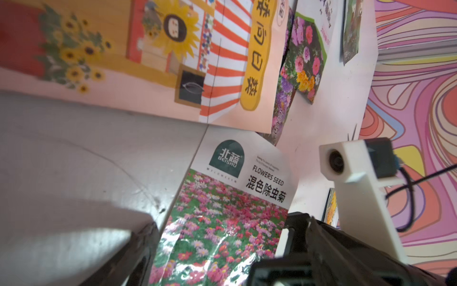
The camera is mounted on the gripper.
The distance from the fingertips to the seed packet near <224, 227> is 0.039 m.
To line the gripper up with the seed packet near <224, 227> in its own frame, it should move 0.004 m to the left and 0.030 m down.
